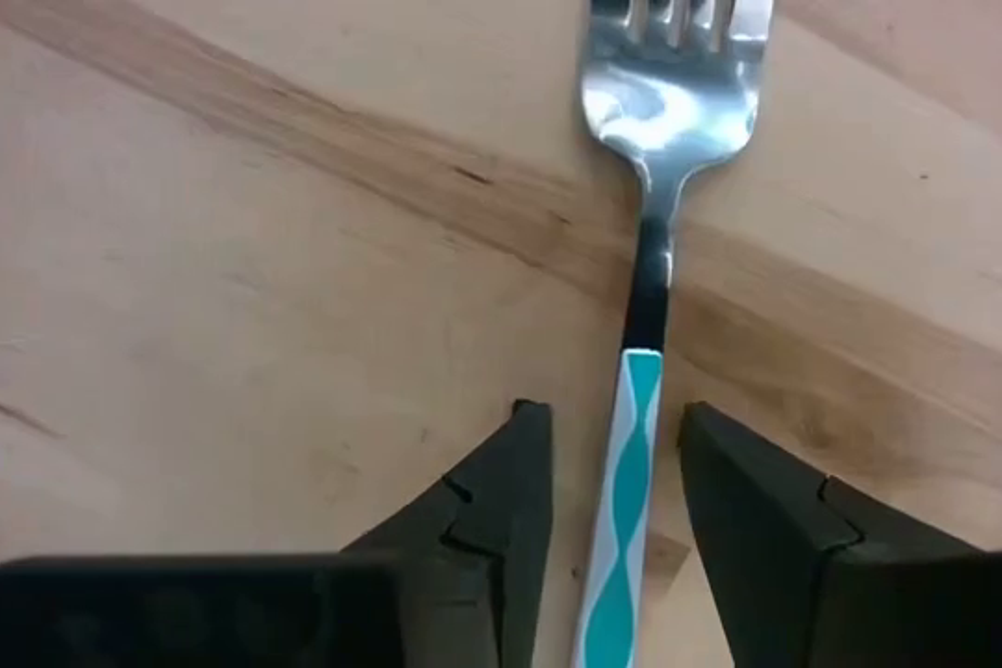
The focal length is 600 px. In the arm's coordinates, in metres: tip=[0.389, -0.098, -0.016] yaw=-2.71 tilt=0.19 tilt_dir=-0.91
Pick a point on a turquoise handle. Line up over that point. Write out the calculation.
Turquoise handle: pixel (605, 641)
Where the gripper would land: (630, 435)
Offset right in the image ≈ -0.004 m
Offset up in the image ≈ -0.032 m
Image right, in the arm's axes = (cos(yaw), sin(yaw)) = (cos(-2.71), sin(-2.71)) = (-0.908, -0.418)
Image up, in the arm's axes = (-sin(yaw), cos(yaw)) = (0.418, -0.908)
Move = offset right × image right + offset up × image up = -0.004 × (-0.908, -0.418) + (-0.032) × (0.418, -0.908) = (-0.010, 0.031) m
Target = tip + move = (0.389, -0.098) + (-0.010, 0.031) = (0.379, -0.067) m
Distance to move = √((-0.010)² + 0.031²) = 0.033 m
Lined up already (within 0.02 m)? 0.033 ≥ 0.02, so no
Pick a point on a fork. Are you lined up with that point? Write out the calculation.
Fork: pixel (676, 49)
Where the gripper would land: (630, 435)
Offset right in the image ≈ 0.005 m
Offset up in the image ≈ 0.064 m
Image right, in the arm's axes = (cos(yaw), sin(yaw)) = (cos(-2.71), sin(-2.71)) = (-0.908, -0.418)
Image up, in the arm's axes = (-sin(yaw), cos(yaw)) = (0.418, -0.908)
Move = offset right × image right + offset up × image up = 0.005 × (-0.908, -0.418) + 0.064 × (0.418, -0.908) = (0.022, -0.060) m
Target = tip + move = (0.389, -0.098) + (0.022, -0.060) = (0.411, -0.158) m
Distance to move = √(0.022² + (-0.060)²) = 0.064 m
Lined up (within 0.02 m)? 0.064 ≥ 0.02, so no
